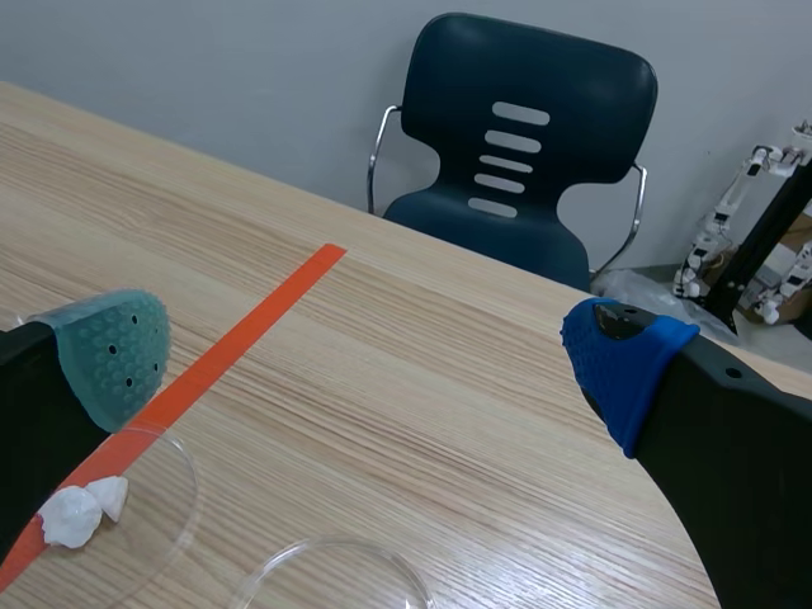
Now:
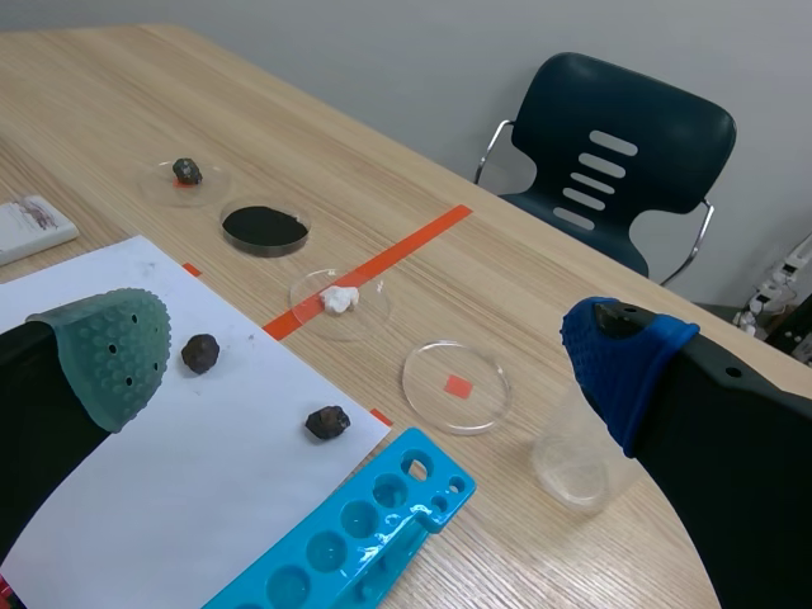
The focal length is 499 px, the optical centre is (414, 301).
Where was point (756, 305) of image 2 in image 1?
[695, 260]
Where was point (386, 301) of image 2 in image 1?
[189, 475]
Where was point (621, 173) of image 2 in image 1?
[536, 147]
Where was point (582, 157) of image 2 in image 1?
[489, 136]
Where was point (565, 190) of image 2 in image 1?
[476, 177]
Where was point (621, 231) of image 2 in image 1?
[547, 213]
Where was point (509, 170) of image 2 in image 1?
[408, 164]
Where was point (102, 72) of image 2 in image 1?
out of view
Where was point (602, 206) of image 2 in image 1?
[521, 188]
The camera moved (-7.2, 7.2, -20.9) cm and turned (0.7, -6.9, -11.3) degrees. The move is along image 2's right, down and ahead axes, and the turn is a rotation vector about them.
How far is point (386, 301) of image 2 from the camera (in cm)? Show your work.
Same point in image 1: (189, 475)
Lens distortion: small
Without the rotation = (189, 475) rotated by (-0.7, 6.9, 11.3) degrees = (229, 434)
Parallax in x = 229 - 386 = -157 px
Pixels from centre = 229 - 414 = -185 px
Depth = (focal length * move right - pixels from centre * move ahead) / parallax = (499 * (-7.2) - (-185) * (-20.9)) / (-157) = (-3592.8 - 3866.5) / (-157) = -7459.3 / (-157) = 47.5 cm
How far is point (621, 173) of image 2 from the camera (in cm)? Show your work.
Same point in image 1: (536, 147)
Lens distortion: small
Without the rotation = (536, 147) rotated by (-0.7, 6.9, 11.3) degrees = (630, 181)
Parallax in x = 630 - 621 = 9 px, too small to triangulate
Depth ~ 117.3 cm
